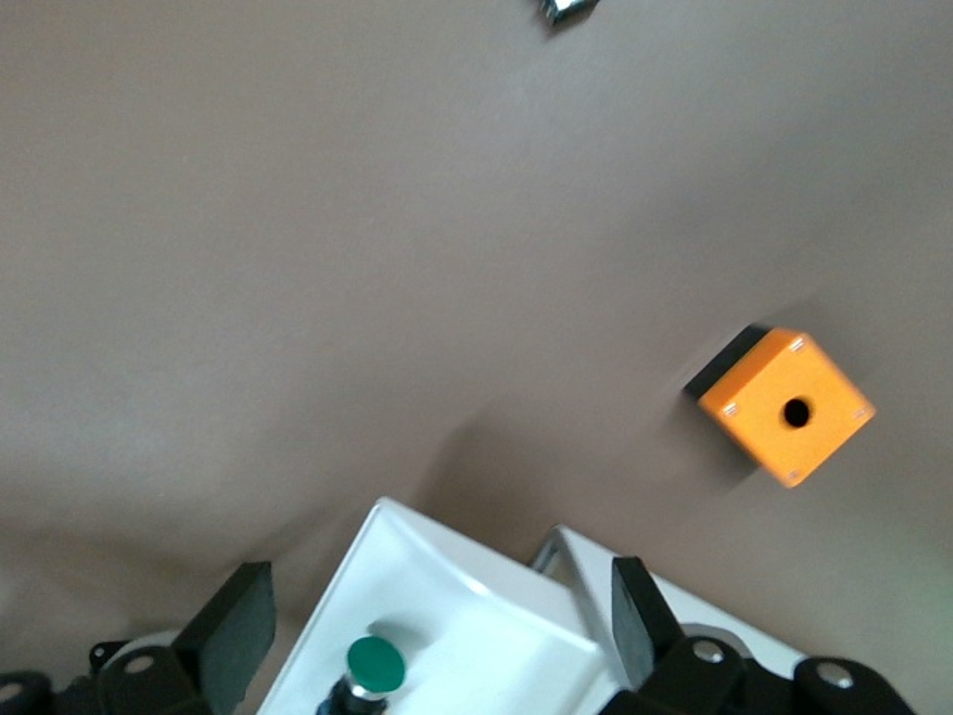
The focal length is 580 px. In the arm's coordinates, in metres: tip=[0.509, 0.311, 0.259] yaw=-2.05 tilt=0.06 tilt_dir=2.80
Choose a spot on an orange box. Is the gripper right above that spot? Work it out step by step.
Orange box: pixel (786, 405)
Going straight down, the gripper lands at: (458, 381)
Offset right in the picture ≈ 0.213 m
Offset up in the picture ≈ -0.009 m
Picture right, in the arm's axes = (cos(yaw), sin(yaw)) = (cos(-2.05), sin(-2.05)) = (-0.461, -0.887)
Picture up, in the arm's axes = (-sin(yaw), cos(yaw)) = (0.887, -0.461)
Move = offset right · picture right + offset up · picture up = 0.213 · (-0.461, -0.887) + (-0.009) · (0.887, -0.461) = (-0.106, -0.185) m
Target = tip + move = (0.509, 0.311) + (-0.106, -0.185) = (0.403, 0.126) m
Distance to move = √((-0.106)² + (-0.185)²) = 0.213 m
Lined up (within 0.02 m)? 0.213 ≥ 0.02, so no
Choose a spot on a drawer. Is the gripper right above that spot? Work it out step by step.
Drawer: pixel (463, 602)
Going straight down, the gripper lands at: (458, 381)
Offset right in the picture ≈ 0.002 m
Offset up in the picture ≈ -0.124 m
Picture right, in the arm's axes = (cos(yaw), sin(yaw)) = (cos(-2.05), sin(-2.05)) = (-0.461, -0.887)
Picture up, in the arm's axes = (-sin(yaw), cos(yaw)) = (0.887, -0.461)
Move = offset right · picture right + offset up · picture up = 0.002 · (-0.461, -0.887) + (-0.124) · (0.887, -0.461) = (-0.111, 0.055) m
Target = tip + move = (0.509, 0.311) + (-0.111, 0.055) = (0.398, 0.366) m
Distance to move = √((-0.111)² + 0.055²) = 0.124 m
Lined up (within 0.02 m)? 0.124 ≥ 0.02, so no
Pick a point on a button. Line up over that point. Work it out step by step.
Button: pixel (371, 662)
Going straight down, the gripper lands at: (458, 381)
Offset right in the picture ≈ -0.053 m
Offset up in the picture ≈ -0.148 m
Picture right, in the arm's axes = (cos(yaw), sin(yaw)) = (cos(-2.05), sin(-2.05)) = (-0.461, -0.887)
Picture up, in the arm's axes = (-sin(yaw), cos(yaw)) = (0.887, -0.461)
Move = offset right · picture right + offset up · picture up = -0.053 · (-0.461, -0.887) + (-0.148) · (0.887, -0.461) = (-0.107, 0.115) m
Target = tip + move = (0.509, 0.311) + (-0.107, 0.115) = (0.402, 0.426) m
Distance to move = √((-0.107)² + 0.115²) = 0.157 m
Lined up already (within 0.02 m)? 0.157 ≥ 0.02, so no
